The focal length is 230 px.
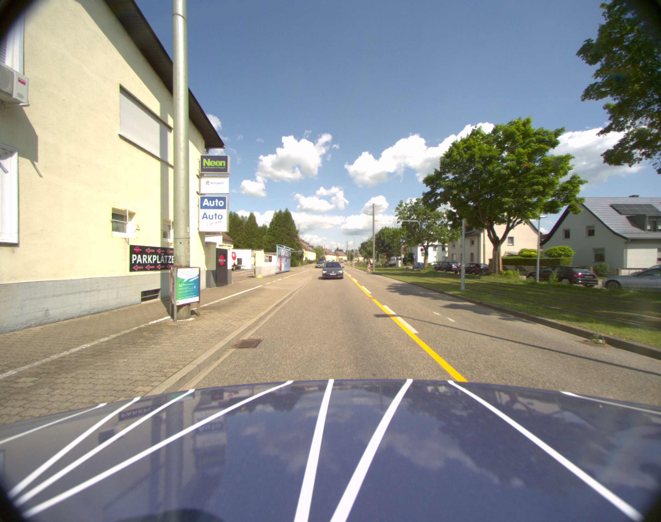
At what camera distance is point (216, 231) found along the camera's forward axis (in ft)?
33.7

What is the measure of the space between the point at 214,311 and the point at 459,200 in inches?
959

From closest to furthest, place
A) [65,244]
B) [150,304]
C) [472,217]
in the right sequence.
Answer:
[65,244] → [150,304] → [472,217]

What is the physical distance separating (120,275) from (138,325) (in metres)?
2.17

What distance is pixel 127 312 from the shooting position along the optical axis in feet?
22.1

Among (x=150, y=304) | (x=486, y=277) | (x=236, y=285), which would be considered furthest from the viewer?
(x=486, y=277)

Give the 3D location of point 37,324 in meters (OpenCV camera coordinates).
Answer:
(-5.99, 1.24, 4.72)

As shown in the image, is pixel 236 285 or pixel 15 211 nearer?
pixel 15 211

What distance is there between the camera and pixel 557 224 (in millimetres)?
29865

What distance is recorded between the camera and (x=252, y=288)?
12656mm

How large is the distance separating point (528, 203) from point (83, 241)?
26.1 meters

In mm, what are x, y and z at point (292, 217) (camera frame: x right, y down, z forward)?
(-9384, -10980, 54863)

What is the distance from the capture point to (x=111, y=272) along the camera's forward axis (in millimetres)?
6351

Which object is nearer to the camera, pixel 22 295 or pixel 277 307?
pixel 22 295

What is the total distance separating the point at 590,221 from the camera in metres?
26.1

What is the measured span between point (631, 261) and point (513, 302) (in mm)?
26557

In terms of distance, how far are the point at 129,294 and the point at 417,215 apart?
3489cm

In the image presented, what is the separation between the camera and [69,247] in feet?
17.6

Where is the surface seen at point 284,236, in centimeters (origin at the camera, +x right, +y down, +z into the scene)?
(-1066, -628, 5298)

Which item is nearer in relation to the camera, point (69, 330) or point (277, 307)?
point (69, 330)

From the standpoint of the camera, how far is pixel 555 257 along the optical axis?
2581cm

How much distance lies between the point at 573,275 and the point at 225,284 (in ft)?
70.5

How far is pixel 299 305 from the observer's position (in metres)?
8.95
